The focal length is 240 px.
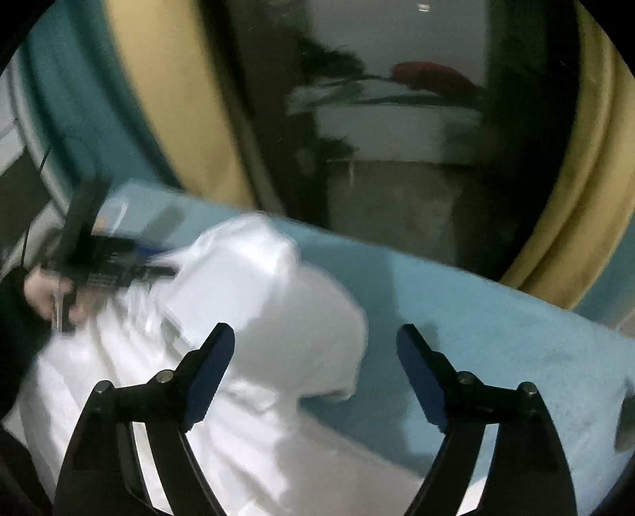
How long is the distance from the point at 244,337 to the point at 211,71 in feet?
1.355

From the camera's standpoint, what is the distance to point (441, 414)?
6.2 centimetres

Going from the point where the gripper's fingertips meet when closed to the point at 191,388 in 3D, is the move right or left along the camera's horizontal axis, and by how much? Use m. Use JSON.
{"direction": "left", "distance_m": 0.042}

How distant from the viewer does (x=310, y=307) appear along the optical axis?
0.211 meters

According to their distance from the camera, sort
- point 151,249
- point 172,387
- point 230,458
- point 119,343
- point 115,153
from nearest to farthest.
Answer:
point 172,387 → point 230,458 → point 119,343 → point 151,249 → point 115,153

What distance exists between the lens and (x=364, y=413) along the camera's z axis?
144 millimetres

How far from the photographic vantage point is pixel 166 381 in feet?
0.222

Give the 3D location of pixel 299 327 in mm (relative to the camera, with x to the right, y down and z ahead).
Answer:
(-11, 51, 200)

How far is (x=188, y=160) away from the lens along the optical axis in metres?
0.433

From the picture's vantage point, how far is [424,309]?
0.186 m

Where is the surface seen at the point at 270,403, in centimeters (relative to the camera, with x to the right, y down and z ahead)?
(-3.2, 10.2, 16.1)

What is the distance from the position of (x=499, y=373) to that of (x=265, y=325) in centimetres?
20.0

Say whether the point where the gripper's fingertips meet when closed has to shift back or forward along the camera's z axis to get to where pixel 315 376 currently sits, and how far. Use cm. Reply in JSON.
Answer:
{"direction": "forward", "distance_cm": 4.1}

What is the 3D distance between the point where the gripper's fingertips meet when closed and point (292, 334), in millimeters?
73

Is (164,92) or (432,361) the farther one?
(164,92)

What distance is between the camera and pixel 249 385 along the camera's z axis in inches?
6.80

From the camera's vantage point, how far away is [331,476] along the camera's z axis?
0.117m

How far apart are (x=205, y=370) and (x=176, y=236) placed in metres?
0.311

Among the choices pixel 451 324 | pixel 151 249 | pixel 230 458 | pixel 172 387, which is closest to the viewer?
pixel 172 387

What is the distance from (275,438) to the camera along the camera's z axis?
14.2 centimetres

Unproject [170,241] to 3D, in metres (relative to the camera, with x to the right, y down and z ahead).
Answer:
(-0.214, -0.037, 0.323)

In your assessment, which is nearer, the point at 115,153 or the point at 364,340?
the point at 364,340

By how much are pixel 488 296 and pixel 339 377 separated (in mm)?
148

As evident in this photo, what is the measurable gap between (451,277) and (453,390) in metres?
0.159

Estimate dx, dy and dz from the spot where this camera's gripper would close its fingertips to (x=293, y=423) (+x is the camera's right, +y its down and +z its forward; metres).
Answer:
(-0.015, 0.075, 0.018)

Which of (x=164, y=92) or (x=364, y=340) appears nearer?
(x=364, y=340)

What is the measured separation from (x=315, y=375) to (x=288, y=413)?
0.036 metres
